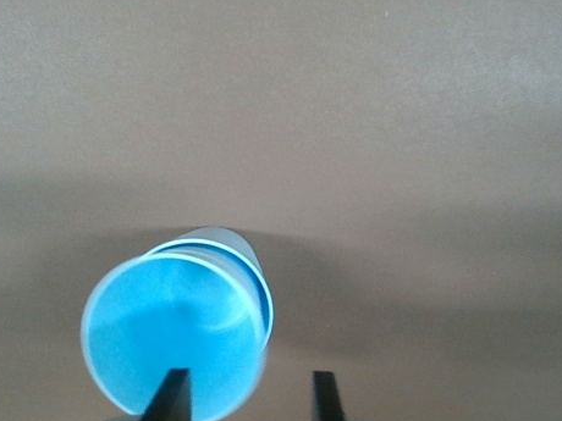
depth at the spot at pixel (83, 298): 312 millimetres
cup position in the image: (174, 334)
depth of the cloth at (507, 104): no cloth in this image
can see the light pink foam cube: no
